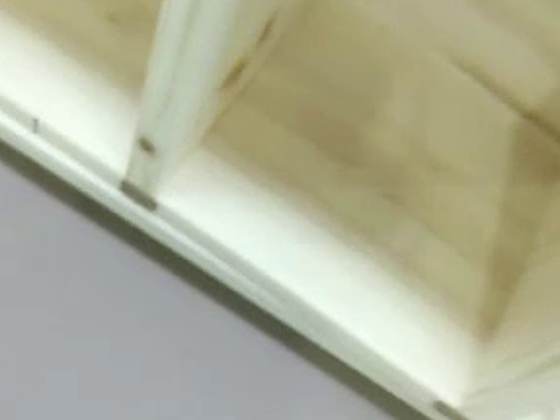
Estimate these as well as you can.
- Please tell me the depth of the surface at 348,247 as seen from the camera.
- 347 millimeters.
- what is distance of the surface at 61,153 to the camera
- 339 millimeters.
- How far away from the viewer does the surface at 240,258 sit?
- 330 millimeters.
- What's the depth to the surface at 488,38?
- 382 millimeters.
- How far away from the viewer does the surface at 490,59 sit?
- 393 millimeters.
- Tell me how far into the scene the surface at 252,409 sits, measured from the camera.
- 368 millimeters.
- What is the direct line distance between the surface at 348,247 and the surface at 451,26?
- 146 millimeters.
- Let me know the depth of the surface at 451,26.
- 389 millimeters.
